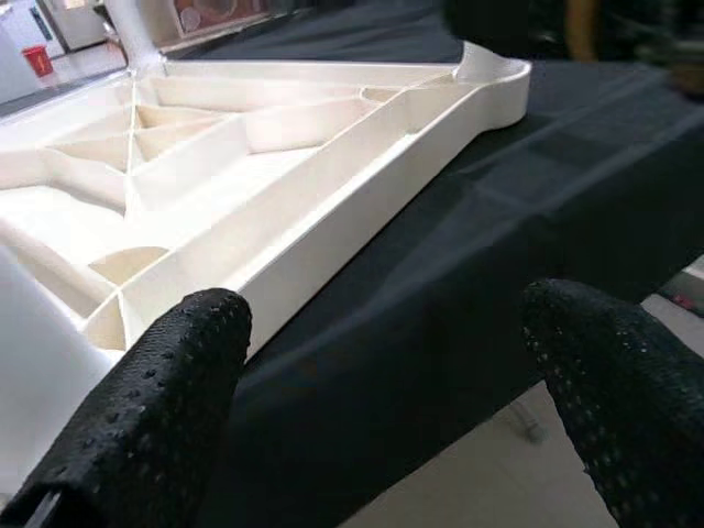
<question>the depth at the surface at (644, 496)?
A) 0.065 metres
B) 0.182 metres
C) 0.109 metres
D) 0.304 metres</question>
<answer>A</answer>
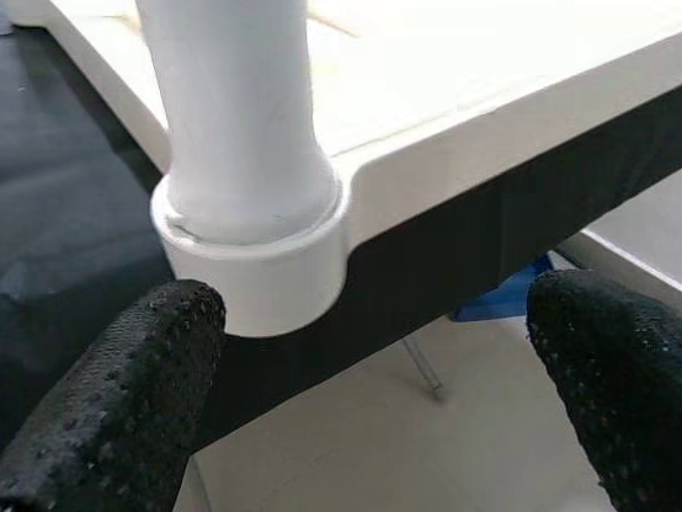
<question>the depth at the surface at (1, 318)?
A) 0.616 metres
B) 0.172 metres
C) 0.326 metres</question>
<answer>B</answer>
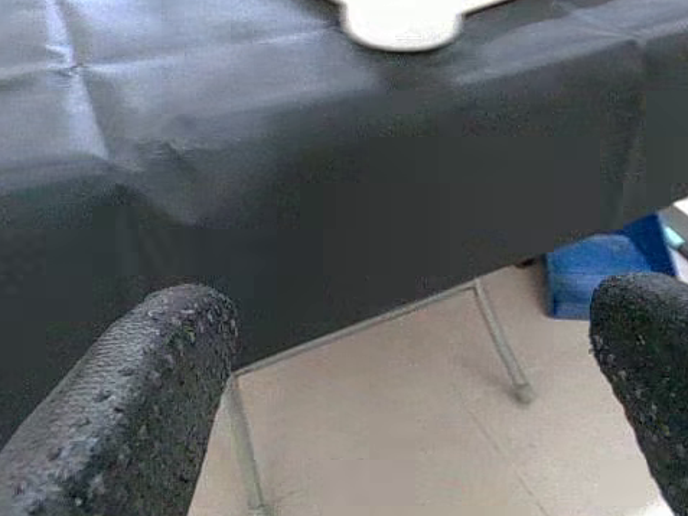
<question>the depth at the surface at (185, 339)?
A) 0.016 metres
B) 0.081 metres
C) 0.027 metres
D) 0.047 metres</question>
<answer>B</answer>
